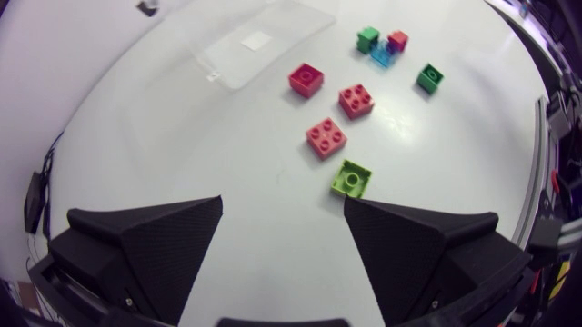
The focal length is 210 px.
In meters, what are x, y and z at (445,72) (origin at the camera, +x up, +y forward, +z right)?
(0.121, 0.236, 0.259)

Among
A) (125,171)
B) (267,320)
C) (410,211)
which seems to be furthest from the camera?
(125,171)

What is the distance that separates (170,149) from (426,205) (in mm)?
327

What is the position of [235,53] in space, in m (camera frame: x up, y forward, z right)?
(0.154, 0.304, -0.077)

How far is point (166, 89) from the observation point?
0.993 feet

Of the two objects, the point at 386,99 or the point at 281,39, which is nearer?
the point at 386,99

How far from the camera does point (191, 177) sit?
0.767ft

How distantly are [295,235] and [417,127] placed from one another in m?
0.191

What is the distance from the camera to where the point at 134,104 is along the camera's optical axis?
0.310m

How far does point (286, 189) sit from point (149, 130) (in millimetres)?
234

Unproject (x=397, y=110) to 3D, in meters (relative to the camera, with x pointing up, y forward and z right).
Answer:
(0.047, 0.226, 0.144)

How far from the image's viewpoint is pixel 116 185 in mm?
249

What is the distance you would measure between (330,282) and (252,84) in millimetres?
260

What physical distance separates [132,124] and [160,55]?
16.9 cm

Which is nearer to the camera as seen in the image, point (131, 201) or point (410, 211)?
point (410, 211)

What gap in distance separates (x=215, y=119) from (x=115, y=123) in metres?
0.239

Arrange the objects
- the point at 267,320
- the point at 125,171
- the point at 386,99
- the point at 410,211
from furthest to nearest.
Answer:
1. the point at 125,171
2. the point at 386,99
3. the point at 267,320
4. the point at 410,211

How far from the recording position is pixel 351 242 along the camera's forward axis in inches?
7.15

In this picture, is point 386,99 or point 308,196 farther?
point 386,99

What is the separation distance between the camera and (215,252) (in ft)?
0.644

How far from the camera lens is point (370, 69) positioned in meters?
0.254

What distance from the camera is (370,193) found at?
0.196 meters

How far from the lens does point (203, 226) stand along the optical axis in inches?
3.29
